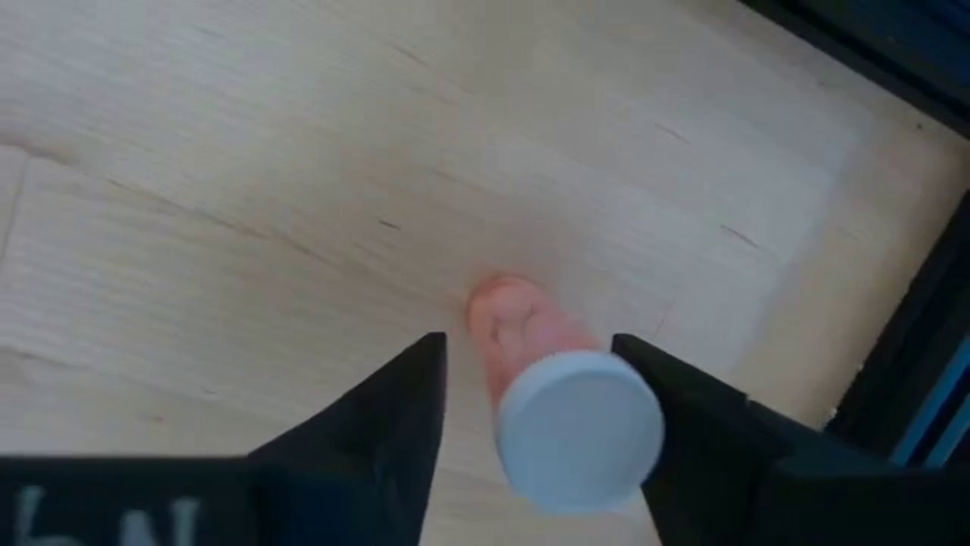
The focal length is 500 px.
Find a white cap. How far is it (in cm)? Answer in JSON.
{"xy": [581, 417], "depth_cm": 7.4}
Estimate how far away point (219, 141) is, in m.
0.11
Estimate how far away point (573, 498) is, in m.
0.08
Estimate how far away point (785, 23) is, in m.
0.12
